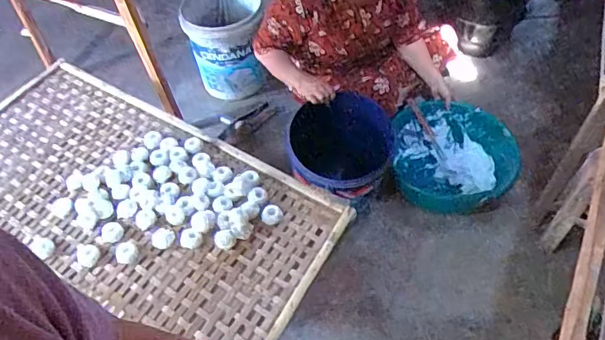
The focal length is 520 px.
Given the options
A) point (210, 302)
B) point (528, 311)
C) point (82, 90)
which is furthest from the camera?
point (82, 90)

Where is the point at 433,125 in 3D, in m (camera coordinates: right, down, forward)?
(0.481, -0.161, 1.892)

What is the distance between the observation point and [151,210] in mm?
1361

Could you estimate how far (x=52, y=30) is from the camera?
2.178 meters

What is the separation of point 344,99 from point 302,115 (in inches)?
8.32

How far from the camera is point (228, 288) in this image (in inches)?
48.83

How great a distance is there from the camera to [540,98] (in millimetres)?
2229

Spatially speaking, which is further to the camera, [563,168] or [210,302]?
[563,168]

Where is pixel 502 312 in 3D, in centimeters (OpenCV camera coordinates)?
(59.3, 42.2, 152.7)

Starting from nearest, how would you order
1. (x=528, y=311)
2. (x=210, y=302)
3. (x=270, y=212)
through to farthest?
(x=210, y=302), (x=270, y=212), (x=528, y=311)

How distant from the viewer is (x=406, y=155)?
6.089 ft

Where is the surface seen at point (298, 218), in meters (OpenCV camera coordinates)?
(-0.009, 0.129, 1.366)

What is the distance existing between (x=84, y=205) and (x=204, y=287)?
0.419m

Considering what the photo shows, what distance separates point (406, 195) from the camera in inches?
71.40

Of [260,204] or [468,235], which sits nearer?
[260,204]

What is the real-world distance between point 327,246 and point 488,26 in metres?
1.396

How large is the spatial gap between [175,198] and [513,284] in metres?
1.044

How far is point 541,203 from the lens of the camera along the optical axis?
5.446 ft

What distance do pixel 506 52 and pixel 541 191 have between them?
2.699 feet

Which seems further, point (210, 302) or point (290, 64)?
point (290, 64)

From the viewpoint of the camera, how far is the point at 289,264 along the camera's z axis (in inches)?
50.42

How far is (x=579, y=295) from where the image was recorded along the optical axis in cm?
83.8

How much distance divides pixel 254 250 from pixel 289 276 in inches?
4.47
